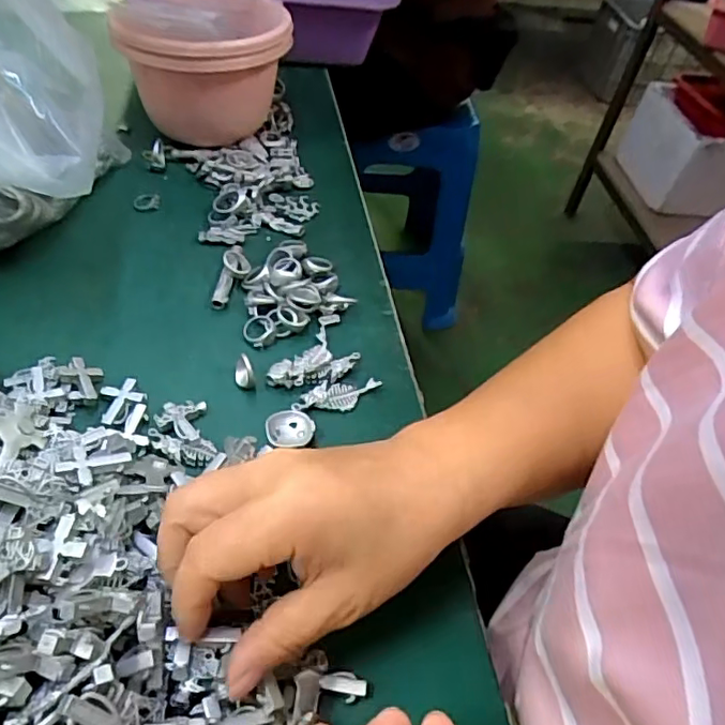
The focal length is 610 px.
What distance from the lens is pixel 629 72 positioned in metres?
1.426

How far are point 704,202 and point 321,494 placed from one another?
1492 mm

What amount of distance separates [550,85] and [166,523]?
2.143 metres

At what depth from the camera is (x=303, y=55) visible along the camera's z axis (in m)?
0.658

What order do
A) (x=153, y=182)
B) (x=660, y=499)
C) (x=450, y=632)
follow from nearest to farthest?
(x=660, y=499) → (x=450, y=632) → (x=153, y=182)

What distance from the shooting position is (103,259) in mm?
449

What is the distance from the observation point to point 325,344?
401 millimetres

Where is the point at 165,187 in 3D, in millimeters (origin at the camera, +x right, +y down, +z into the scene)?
(-168, -149, 505)

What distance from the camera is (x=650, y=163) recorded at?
142.2 centimetres

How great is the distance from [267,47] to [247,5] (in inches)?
3.52

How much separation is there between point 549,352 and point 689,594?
155 mm

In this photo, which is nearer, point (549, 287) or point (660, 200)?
point (660, 200)

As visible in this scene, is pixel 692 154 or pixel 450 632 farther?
pixel 692 154

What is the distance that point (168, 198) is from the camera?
494mm

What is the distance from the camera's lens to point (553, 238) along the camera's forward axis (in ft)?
5.556

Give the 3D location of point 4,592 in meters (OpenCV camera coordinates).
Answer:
(-0.130, 0.084, 0.212)

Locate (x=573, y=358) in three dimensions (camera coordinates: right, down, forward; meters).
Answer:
(0.106, -0.002, 0.316)

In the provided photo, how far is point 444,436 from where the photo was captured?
0.276 metres

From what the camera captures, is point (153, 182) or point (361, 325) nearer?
point (361, 325)

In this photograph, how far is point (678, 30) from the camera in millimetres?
1236

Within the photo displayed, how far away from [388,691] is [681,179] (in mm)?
1399

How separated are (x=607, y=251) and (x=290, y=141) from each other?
134.7cm

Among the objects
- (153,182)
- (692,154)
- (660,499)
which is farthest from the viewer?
(692,154)
